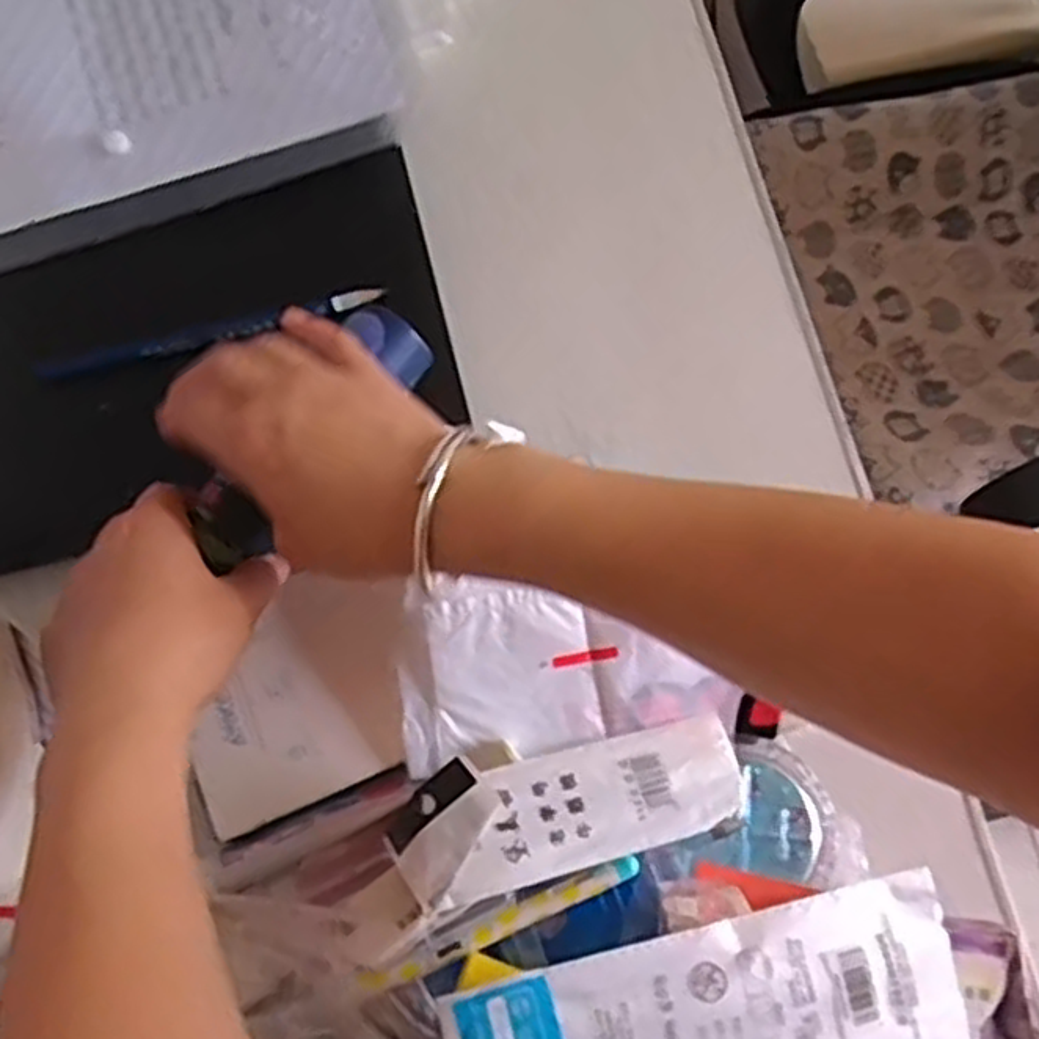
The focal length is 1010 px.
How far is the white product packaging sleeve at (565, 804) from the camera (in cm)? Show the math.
Edges: (394, 853), (732, 744)
True span across the line of sight: about 14.8 cm
Apparent span = sqrt((732 - 394)^2 + (853 - 744)^2) = 355 px
Distance from the camera = focal length * true span / apparent span = 1010 * 14.8 / 355 = 42.1 cm
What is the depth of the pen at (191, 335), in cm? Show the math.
Edges: (40, 374), (384, 295)
True span across the line of sight: about 17.4 cm
Apparent span = sqrt((384 - 40)^2 + (374 - 295)^2) = 353 px
Distance from the camera = focal length * true span / apparent span = 1010 * 17.4 / 353 = 49.8 cm
